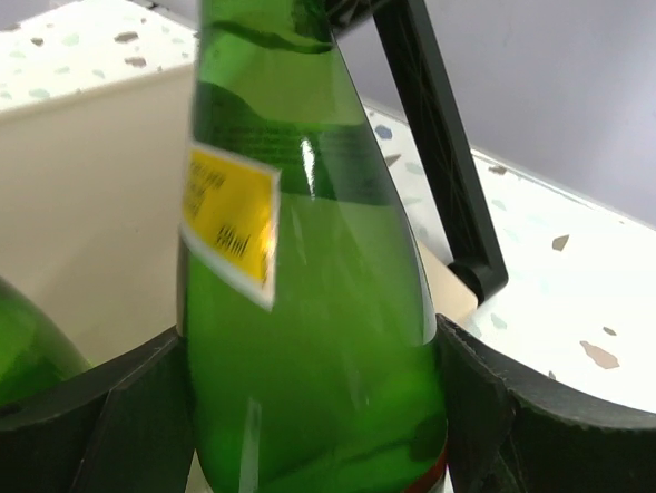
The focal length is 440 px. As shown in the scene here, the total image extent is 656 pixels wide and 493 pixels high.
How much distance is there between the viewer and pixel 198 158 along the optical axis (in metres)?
0.097

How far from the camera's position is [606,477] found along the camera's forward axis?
0.164ft

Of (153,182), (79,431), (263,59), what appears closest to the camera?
(79,431)

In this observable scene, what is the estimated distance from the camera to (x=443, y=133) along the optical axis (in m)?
0.202

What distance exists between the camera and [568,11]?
0.882 ft

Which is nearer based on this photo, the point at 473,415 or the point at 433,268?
the point at 473,415

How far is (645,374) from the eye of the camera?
211 millimetres

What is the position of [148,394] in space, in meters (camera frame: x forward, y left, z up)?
(0.097, 0.040, -0.033)

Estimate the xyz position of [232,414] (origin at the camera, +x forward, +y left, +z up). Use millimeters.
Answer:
(91, 20, -35)

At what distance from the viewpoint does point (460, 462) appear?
0.351 ft

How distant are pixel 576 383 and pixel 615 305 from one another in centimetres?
6.0

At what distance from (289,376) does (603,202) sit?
0.325 metres

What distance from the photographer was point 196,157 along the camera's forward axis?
0.320 feet

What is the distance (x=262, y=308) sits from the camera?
88mm

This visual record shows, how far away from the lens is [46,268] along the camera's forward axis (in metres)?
0.196

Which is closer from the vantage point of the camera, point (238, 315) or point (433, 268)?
point (238, 315)

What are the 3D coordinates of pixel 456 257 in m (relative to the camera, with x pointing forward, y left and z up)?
(0.227, -0.068, -0.006)

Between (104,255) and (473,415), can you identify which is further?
(104,255)

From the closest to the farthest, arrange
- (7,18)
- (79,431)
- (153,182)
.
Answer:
(79,431) < (153,182) < (7,18)

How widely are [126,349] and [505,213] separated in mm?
225

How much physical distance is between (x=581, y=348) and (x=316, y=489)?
0.605ft

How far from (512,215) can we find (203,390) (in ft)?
0.767
